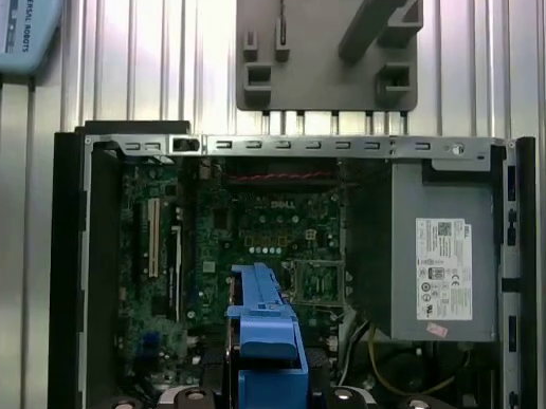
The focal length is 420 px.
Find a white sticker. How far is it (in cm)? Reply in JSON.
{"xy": [442, 238], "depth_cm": 32.1}
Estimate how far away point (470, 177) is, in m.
0.320
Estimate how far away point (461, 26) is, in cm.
48.6
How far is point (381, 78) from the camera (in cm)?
46.5
